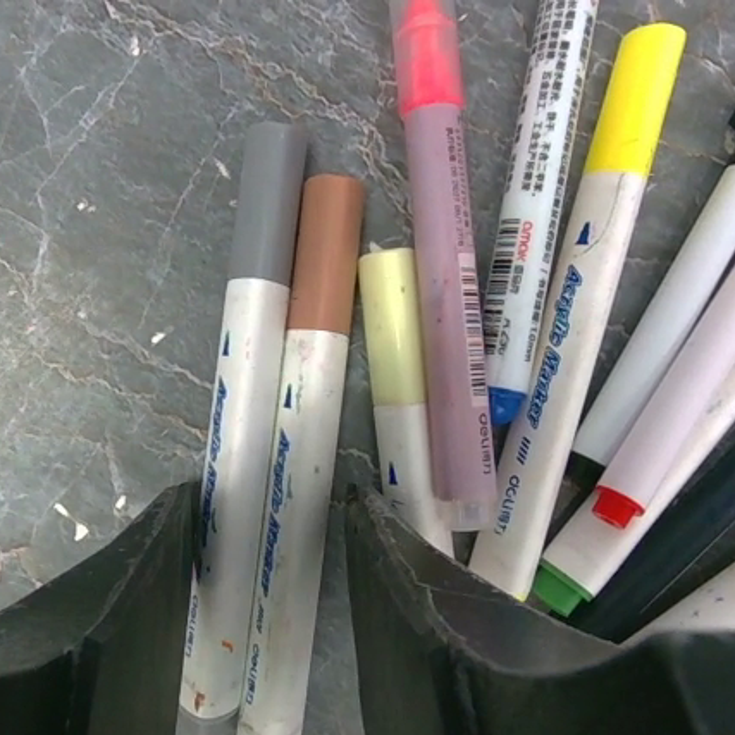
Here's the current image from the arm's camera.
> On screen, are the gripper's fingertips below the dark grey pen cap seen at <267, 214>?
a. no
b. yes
b. yes
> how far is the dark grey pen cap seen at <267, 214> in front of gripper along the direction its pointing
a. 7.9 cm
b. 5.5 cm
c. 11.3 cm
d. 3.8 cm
d. 3.8 cm
